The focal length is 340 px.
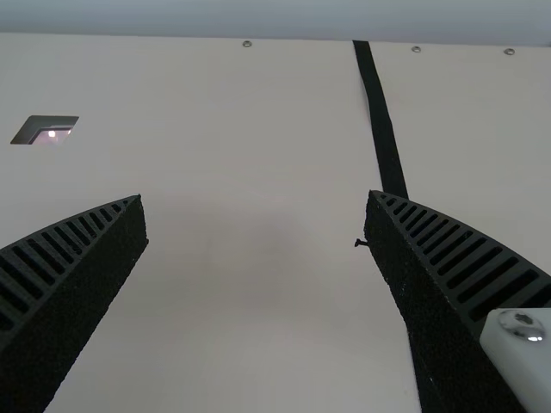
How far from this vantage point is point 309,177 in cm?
35.7

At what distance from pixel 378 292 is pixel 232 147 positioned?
218 mm

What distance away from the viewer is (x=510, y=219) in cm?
32.7

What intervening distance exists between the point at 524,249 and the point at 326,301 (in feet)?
0.632

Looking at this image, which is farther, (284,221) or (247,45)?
(247,45)

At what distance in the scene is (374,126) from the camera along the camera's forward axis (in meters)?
0.404

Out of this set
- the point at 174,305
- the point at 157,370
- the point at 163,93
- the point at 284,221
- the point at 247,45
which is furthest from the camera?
the point at 247,45

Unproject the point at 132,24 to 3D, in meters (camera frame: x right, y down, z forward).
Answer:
(-0.242, -0.305, 0.563)

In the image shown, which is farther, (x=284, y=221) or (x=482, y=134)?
(x=482, y=134)

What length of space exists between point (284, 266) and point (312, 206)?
0.233 ft

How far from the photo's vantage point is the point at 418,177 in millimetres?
356

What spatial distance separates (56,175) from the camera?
0.356m

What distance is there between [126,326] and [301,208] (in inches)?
7.18

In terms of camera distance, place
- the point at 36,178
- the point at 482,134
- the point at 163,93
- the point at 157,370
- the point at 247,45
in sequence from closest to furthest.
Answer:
1. the point at 157,370
2. the point at 36,178
3. the point at 482,134
4. the point at 163,93
5. the point at 247,45

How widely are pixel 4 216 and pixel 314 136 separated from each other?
0.329m

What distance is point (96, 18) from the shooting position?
22.08 inches

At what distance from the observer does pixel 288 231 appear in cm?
31.6

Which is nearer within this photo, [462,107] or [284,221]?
[284,221]

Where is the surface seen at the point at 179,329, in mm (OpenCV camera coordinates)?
(-75, 95, 261)

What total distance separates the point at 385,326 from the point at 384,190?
5.50 inches

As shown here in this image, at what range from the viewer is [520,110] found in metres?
0.430

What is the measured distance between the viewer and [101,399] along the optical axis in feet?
0.760

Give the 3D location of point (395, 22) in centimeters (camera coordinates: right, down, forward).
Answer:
(18.9, -29.1, 53.2)
